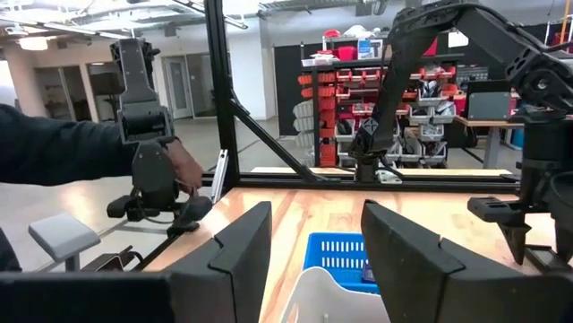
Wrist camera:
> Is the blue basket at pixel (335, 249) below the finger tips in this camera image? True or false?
true
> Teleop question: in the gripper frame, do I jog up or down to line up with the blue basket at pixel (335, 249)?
down
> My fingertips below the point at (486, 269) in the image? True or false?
false
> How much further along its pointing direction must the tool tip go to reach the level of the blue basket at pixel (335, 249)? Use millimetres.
248
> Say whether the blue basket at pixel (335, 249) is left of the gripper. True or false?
false
